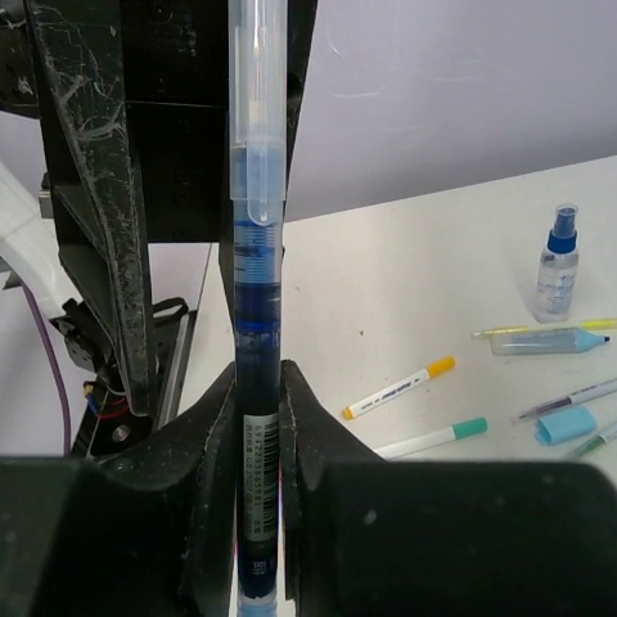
Tell me the width of the small blue-capped bottle @ (557, 264) in the real world. -> 3.2 centimeters.
The yellow-capped marker @ (401, 384) vs the blue pen @ (259, 321), which is nearer the lens? -> The blue pen.
